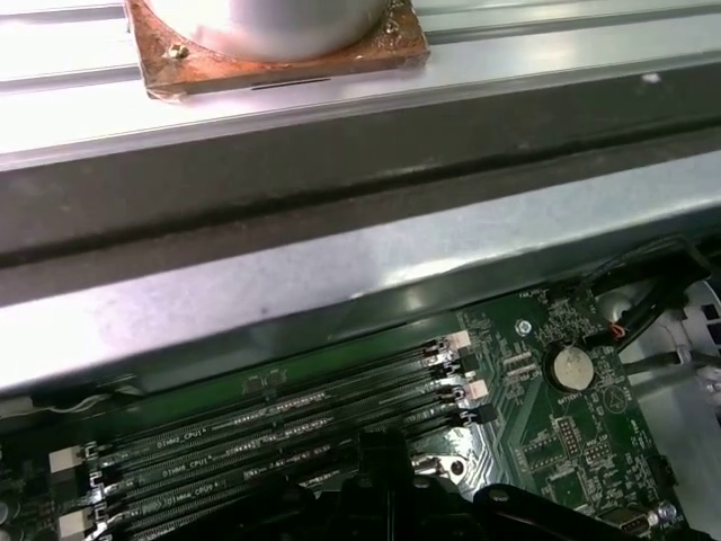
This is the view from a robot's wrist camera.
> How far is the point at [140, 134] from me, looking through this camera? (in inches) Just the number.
8.7
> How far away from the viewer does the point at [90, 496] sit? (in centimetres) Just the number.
14.8
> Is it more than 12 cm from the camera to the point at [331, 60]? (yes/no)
yes
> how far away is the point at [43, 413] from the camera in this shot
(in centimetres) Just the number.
14.1
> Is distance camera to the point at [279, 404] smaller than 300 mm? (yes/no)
yes
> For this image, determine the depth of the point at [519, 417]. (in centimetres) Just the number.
19.6
